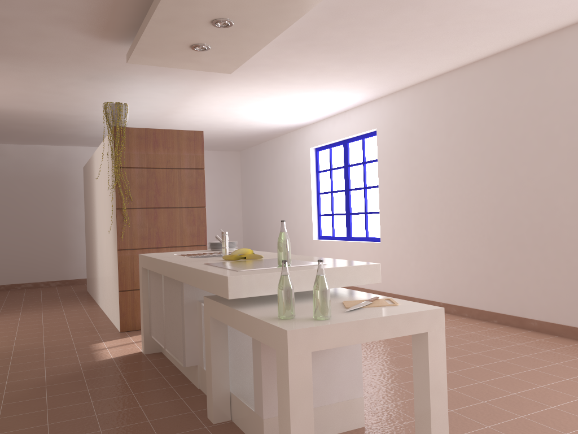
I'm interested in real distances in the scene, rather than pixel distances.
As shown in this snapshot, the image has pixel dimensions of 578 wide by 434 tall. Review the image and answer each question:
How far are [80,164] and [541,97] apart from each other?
7.67m

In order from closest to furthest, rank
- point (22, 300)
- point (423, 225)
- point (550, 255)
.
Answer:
point (550, 255) → point (423, 225) → point (22, 300)

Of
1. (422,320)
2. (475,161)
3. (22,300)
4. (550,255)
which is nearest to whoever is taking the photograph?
(422,320)

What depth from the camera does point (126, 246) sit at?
489 cm

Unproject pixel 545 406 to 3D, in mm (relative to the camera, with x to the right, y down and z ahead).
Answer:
(1364, 1004, 2661)

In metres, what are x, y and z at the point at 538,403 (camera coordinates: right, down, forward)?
(1.34, 1.01, 2.70)

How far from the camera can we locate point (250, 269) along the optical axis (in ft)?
7.91

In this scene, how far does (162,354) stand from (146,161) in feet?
6.48

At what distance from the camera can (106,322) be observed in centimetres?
536

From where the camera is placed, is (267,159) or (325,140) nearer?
(325,140)

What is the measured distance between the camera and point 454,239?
16.9 ft

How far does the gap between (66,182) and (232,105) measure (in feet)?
14.1

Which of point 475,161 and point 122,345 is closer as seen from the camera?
point 122,345

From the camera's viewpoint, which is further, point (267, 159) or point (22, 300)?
point (267, 159)

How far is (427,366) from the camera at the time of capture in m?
2.06

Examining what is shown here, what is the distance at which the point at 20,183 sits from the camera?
8657mm

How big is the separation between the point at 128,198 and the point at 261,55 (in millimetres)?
1884

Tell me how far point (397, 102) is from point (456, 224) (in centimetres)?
169

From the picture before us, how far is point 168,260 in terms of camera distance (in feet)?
10.8

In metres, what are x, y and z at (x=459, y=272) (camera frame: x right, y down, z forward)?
(1.74, 0.57, 5.11)

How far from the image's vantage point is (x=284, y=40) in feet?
13.4

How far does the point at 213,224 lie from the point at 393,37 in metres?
6.76

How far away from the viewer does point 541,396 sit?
2.79 meters
